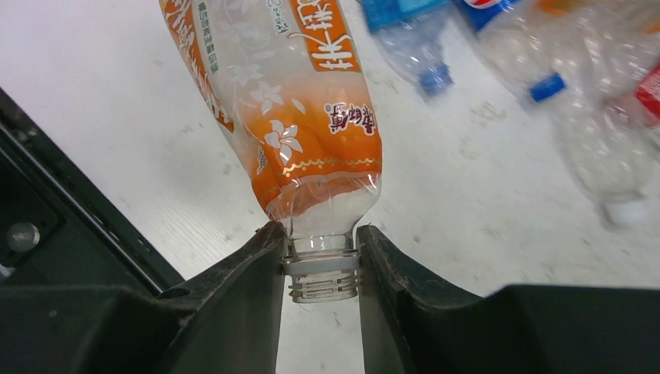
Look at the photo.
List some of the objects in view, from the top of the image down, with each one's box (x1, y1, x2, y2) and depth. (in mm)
clear plastic bottle: [160, 0, 381, 302], 127 mm
clear plastic bottle: [362, 0, 453, 97], 358 mm
clear plastic bottle: [458, 0, 565, 102], 348 mm
clear plastic bottle: [585, 0, 660, 99], 324 mm
clear plastic bottle: [546, 25, 652, 228], 348 mm

